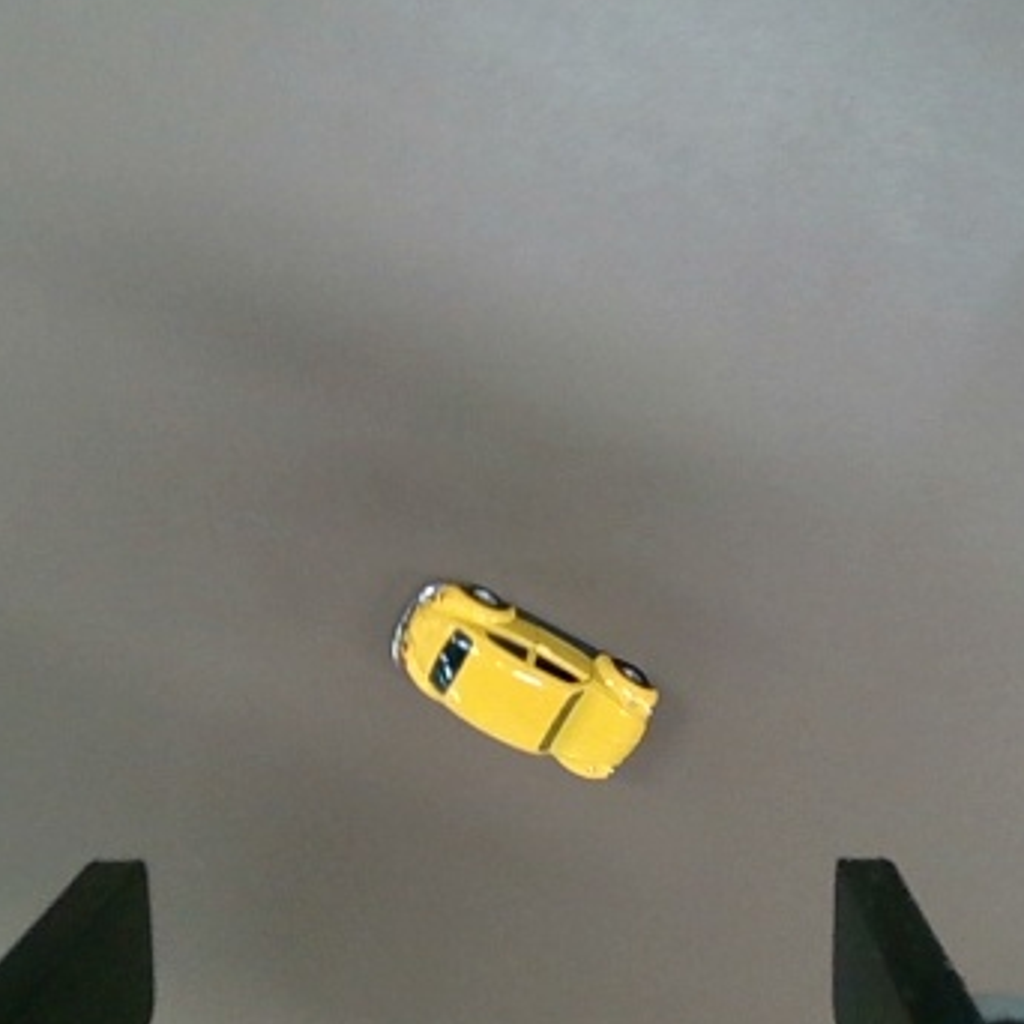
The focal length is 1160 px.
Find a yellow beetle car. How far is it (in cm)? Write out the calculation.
Location: (510, 672)
Opposite edges: (403, 617), (639, 740)
Span in the image = √((639 − 403)² + (740 − 617)²) = 266 px
Real span ≈ 10.7 cm
Distance = focal length × real span / span in the image = 1160 × 10.7 / 266 = 46.7 cm
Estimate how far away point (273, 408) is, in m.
0.463
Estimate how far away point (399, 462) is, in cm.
46.8
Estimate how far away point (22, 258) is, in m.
0.451
